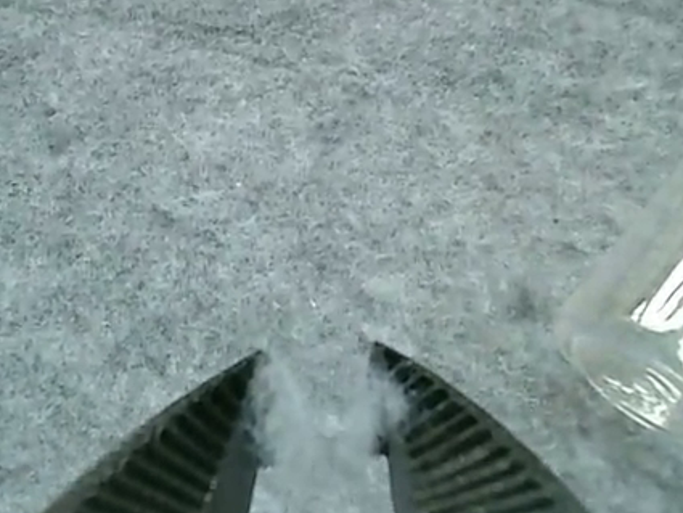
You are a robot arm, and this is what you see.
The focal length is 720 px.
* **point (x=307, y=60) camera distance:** 20.7 cm
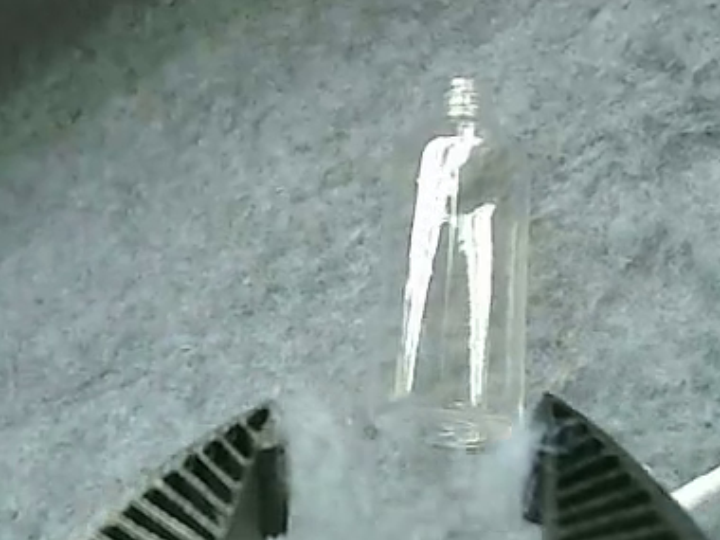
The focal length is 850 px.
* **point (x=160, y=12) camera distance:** 36.8 cm
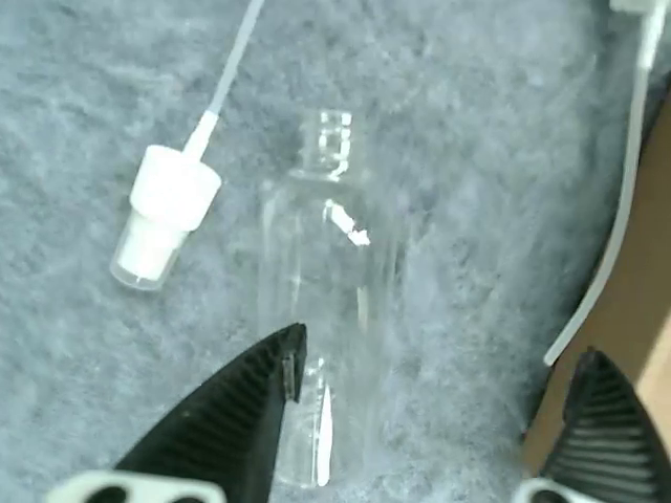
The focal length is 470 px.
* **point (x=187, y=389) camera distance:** 18.0 cm
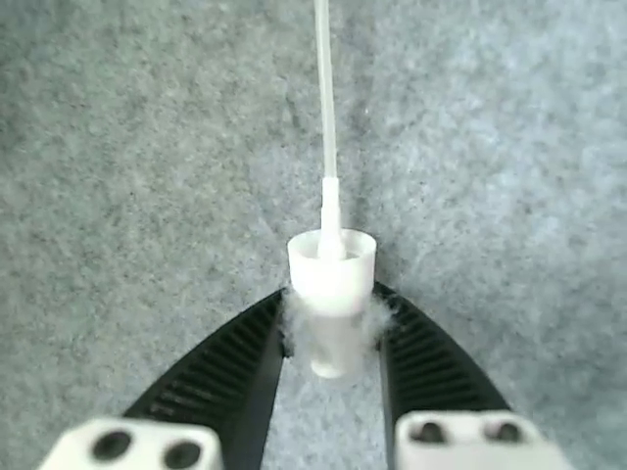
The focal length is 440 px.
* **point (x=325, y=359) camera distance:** 12.0 cm
